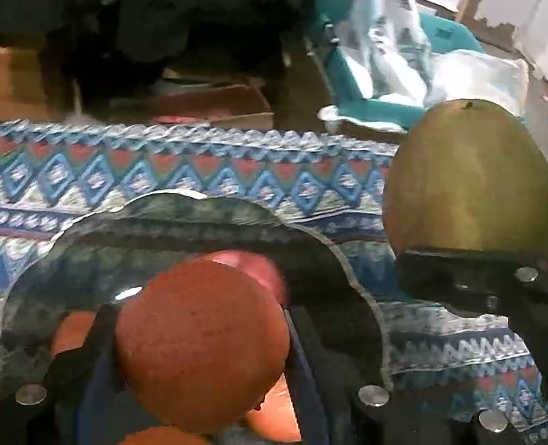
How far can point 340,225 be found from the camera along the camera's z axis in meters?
0.34

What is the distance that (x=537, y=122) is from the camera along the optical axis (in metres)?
1.39

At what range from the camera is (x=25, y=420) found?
6.1 cm

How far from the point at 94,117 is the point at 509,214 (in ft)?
2.65

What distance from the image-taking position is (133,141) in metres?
0.34

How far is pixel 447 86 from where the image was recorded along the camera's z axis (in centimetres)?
58.6

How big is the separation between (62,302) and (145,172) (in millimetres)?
126

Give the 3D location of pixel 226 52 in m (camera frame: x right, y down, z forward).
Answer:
(-0.087, -0.343, 0.792)

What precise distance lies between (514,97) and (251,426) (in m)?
0.62

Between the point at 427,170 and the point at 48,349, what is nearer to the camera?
the point at 427,170

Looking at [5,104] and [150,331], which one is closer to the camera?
[150,331]

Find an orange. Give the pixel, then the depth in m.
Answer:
(202, 345), 0.091 m

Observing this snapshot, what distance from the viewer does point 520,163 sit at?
125 mm

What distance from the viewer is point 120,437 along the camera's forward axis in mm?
225

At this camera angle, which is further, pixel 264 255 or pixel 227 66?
pixel 227 66

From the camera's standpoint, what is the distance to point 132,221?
0.29 m

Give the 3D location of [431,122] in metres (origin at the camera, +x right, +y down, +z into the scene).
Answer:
(0.055, -0.033, 0.134)

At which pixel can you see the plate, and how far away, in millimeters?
(340, 268), 275 millimeters

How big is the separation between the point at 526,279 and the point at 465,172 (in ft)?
0.13
